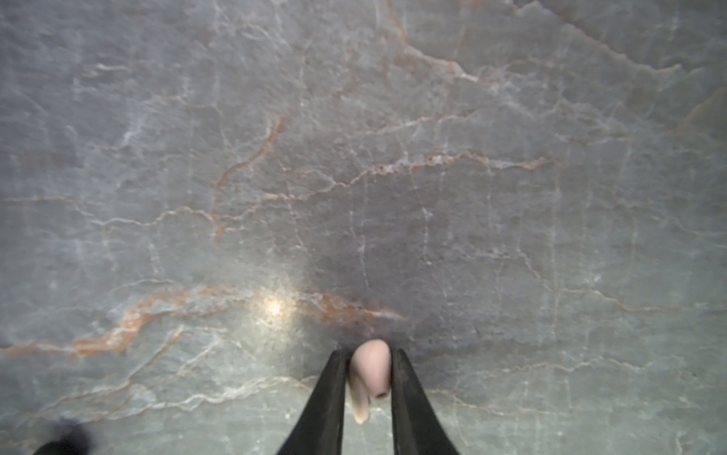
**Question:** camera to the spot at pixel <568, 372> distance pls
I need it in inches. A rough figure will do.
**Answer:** 4 in or so.

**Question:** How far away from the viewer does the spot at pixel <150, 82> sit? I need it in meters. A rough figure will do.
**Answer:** Estimated at 0.08 m.

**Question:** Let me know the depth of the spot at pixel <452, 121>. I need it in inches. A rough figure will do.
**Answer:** Somewhere near 3 in.

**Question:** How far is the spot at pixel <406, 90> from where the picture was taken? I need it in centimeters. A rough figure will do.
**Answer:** About 8 cm.

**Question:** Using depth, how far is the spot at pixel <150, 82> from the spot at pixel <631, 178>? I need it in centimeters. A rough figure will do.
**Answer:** 16 cm or so.

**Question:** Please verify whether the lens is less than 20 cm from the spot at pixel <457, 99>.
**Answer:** Yes.

